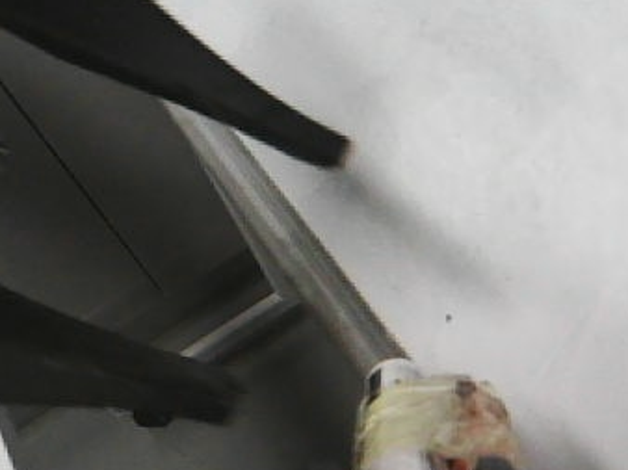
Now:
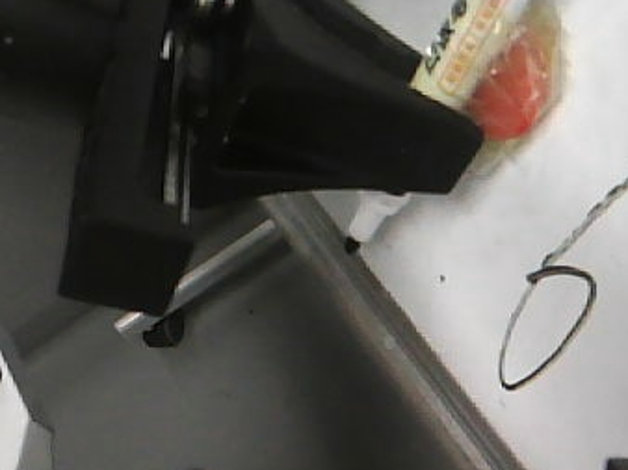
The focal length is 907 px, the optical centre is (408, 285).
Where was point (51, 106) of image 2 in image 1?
moved
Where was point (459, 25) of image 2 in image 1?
moved
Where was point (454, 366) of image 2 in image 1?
hidden
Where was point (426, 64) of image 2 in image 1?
moved
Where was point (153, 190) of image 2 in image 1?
moved
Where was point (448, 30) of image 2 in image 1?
moved
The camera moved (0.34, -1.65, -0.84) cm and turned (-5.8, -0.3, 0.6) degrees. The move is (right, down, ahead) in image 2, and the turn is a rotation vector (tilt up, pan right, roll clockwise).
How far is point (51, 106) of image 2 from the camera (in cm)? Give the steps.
In image 1: it moved, so can't triangulate
Estimated depth ≈ 19.9 cm
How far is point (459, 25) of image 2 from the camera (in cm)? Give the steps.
In image 1: it moved, so can't triangulate
Estimated depth ≈ 22.7 cm
